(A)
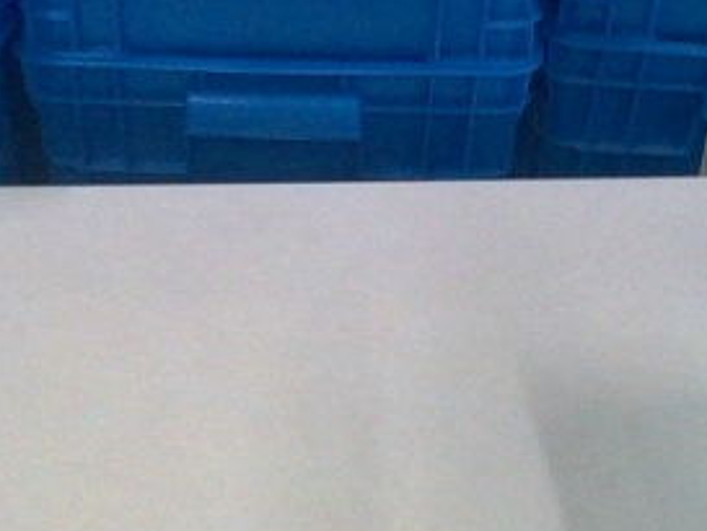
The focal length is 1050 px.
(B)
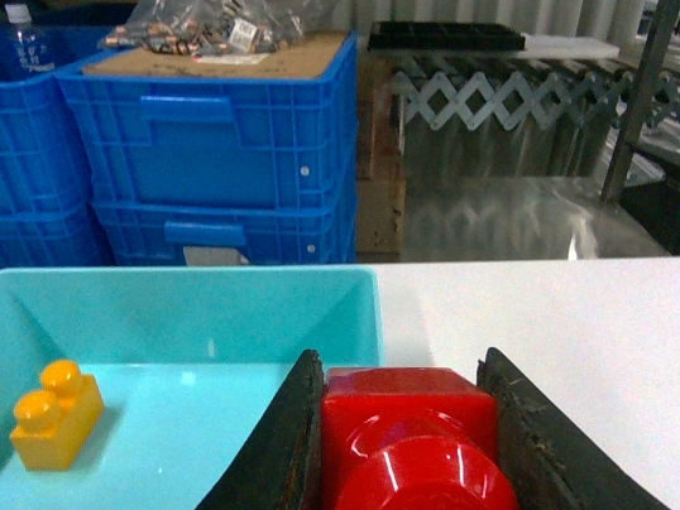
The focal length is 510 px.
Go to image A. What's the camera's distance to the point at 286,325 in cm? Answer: 49.7
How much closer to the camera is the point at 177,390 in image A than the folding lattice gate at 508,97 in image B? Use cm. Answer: 104.0
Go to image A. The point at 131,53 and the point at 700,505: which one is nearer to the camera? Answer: point at 700,505
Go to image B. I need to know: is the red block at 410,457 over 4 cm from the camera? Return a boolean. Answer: True
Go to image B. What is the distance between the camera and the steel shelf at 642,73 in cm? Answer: 120.2
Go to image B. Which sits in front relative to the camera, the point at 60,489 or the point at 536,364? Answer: point at 60,489
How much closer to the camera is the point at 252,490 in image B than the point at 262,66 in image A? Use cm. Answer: 53.6
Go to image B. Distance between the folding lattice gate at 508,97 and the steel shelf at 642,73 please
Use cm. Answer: 37.5
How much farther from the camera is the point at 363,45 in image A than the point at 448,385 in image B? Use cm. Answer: 51.2
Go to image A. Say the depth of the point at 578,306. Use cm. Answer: 51.2
